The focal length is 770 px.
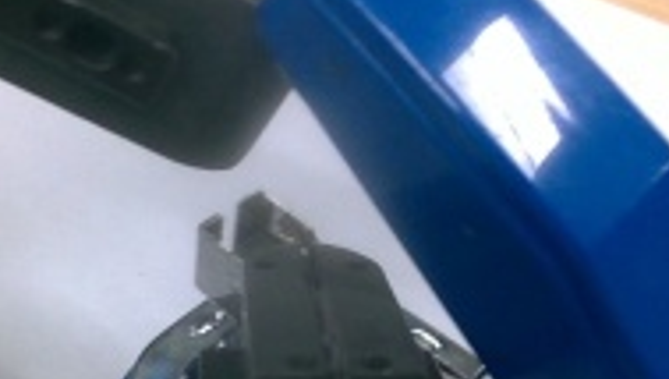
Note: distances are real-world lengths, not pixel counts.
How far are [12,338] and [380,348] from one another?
0.107 m

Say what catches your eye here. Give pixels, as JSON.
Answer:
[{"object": "metal staple channel", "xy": [217, 263]}]

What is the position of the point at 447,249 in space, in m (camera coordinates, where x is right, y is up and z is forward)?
(0.013, -0.007, 0.090)

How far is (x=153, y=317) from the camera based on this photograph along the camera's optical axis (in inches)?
6.20

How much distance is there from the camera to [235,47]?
93 millimetres

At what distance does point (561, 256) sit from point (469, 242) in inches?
0.41

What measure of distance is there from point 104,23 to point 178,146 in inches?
0.73

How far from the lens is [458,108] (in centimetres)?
8.4

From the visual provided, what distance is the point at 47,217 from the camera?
0.578ft

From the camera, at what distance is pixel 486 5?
93 millimetres

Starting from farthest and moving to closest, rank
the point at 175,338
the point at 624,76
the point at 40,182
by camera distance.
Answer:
the point at 624,76, the point at 40,182, the point at 175,338

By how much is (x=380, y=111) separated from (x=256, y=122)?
1.9 cm

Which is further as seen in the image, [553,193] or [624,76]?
[624,76]

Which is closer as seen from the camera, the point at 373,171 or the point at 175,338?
the point at 373,171

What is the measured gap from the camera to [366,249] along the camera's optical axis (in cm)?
18.1

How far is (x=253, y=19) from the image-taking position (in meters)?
0.091

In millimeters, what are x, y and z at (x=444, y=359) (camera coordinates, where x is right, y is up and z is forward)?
(18, -29, 132)

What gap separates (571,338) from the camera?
3.34 inches
